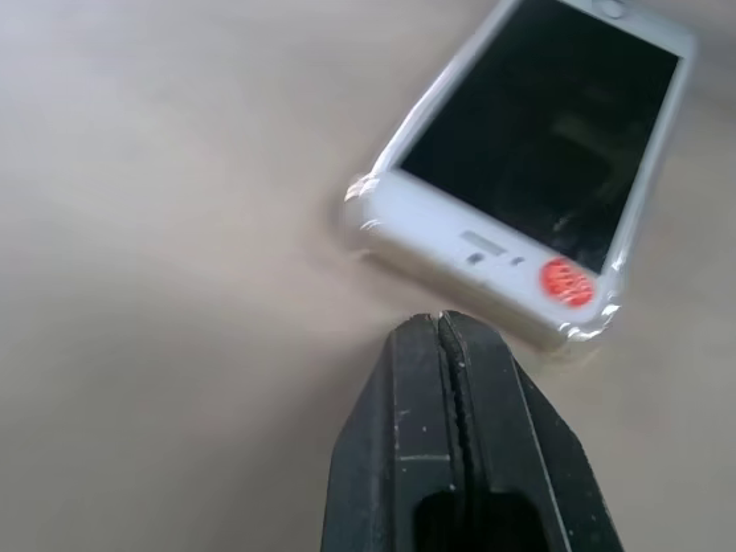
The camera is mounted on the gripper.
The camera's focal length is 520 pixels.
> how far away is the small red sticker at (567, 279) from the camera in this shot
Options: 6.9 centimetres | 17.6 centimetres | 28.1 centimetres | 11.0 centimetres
11.0 centimetres
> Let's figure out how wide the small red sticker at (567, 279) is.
1.2 centimetres.
